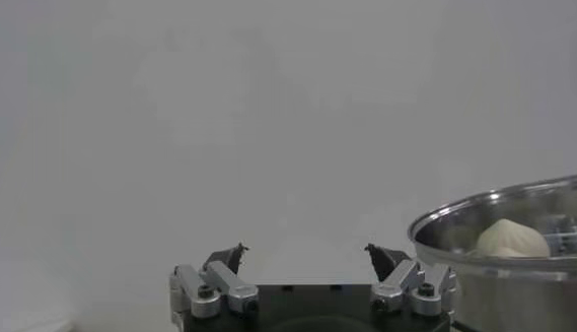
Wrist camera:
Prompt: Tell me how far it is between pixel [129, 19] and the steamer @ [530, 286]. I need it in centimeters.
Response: 71.2 centimeters.

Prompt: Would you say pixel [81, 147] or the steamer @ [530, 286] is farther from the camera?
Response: Pixel [81, 147].

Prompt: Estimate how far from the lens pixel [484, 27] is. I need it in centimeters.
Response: 62.8 centimeters.

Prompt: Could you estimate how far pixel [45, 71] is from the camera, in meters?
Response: 0.629 meters.

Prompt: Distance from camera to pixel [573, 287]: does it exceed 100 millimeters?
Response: Yes.

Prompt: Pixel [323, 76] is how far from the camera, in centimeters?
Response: 63.4 centimeters.

